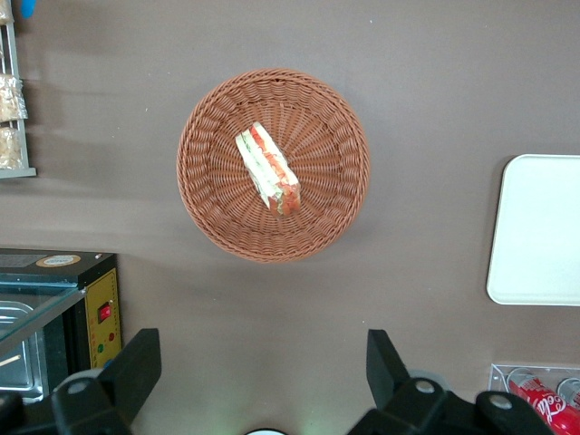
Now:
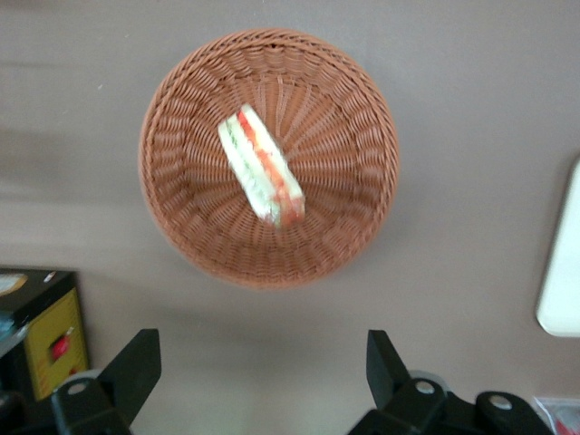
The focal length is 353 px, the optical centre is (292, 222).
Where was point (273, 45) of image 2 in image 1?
[277, 80]
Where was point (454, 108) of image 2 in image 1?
[411, 125]
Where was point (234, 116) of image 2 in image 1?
[247, 130]
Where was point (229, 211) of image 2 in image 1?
[241, 204]
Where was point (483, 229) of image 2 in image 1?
[439, 218]
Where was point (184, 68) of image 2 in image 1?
[213, 95]
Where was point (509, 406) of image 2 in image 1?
on the gripper
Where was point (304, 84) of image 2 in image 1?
[299, 107]
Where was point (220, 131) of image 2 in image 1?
[237, 141]
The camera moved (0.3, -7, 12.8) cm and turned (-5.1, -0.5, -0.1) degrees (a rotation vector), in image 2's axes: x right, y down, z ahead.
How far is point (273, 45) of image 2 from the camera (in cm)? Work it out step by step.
Same point in image 1: (277, 80)
Lens distortion: small
Corrected for the turn = (277, 80) rotated by (5.1, 0.5, 0.1) degrees = (280, 42)
Shift in x = 280 - 273 = 7 px, too small to triangulate
Estimated depth: about 36.9 cm
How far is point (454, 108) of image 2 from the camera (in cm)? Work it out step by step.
Same point in image 1: (411, 125)
Lens distortion: small
Corrected for the turn = (411, 125) rotated by (5.1, 0.5, 0.1) degrees = (418, 90)
Shift in x = 418 - 454 = -36 px
Pixels from centre = 418 - 292 = 126 px
Depth = (focal length * move right - pixels from centre * move ahead) / shift = (353 * 0.3 - 126 * 12.8) / (-36) = (105.9 - 1612.8) / (-36) = -1506.9 / (-36) = 41.9 cm
